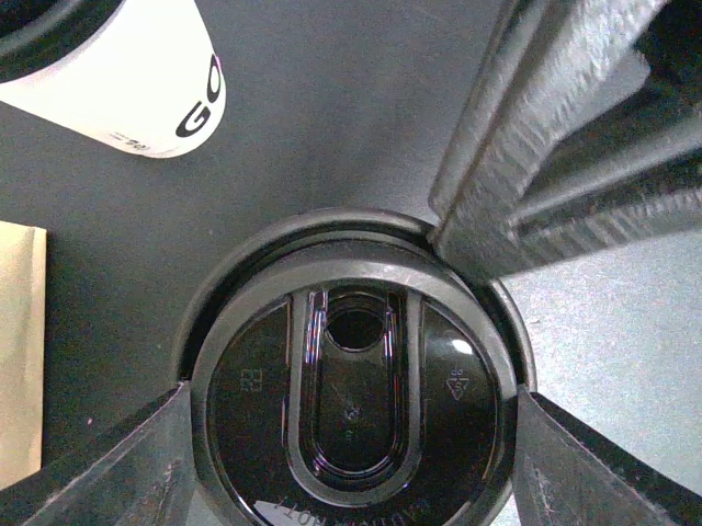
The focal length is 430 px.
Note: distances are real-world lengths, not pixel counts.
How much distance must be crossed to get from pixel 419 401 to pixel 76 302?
7.22 inches

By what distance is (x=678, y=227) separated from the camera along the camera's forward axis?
7.7 centimetres

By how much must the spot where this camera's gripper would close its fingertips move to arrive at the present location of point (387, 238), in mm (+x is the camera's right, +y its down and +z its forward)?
(8, -39, 5)

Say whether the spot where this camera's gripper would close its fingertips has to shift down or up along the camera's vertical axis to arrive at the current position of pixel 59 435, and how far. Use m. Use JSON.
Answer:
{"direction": "down", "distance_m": 0.047}

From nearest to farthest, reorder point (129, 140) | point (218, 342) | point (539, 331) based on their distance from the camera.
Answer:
point (218, 342) < point (129, 140) < point (539, 331)

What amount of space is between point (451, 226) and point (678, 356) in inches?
6.82

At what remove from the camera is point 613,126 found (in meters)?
0.100

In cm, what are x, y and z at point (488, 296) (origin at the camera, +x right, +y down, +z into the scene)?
(3.2, 0.7, 10.0)

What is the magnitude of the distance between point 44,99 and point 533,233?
0.435ft

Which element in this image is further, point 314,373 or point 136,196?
point 136,196

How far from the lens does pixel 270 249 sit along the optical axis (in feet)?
0.326

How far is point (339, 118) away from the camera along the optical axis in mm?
205

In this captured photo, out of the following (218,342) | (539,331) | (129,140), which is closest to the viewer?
(218,342)

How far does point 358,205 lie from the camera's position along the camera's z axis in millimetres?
202

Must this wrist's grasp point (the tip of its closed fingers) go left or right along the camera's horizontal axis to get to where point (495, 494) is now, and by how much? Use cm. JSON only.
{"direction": "right", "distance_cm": 2.6}

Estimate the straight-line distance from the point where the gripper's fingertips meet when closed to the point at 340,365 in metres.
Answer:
0.011

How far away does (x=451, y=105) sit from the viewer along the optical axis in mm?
204

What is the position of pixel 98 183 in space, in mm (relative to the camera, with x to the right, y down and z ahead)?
(-122, -39, 205)

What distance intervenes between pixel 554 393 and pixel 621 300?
0.053 m

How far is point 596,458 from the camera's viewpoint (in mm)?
64

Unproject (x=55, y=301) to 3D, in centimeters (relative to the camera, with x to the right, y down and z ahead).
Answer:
(-14.1, 1.7, 20.2)

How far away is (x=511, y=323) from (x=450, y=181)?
0.128 ft

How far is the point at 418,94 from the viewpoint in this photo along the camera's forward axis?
204 millimetres

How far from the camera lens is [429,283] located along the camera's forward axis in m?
0.087

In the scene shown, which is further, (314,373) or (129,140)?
(129,140)

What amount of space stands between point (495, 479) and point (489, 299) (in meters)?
0.038
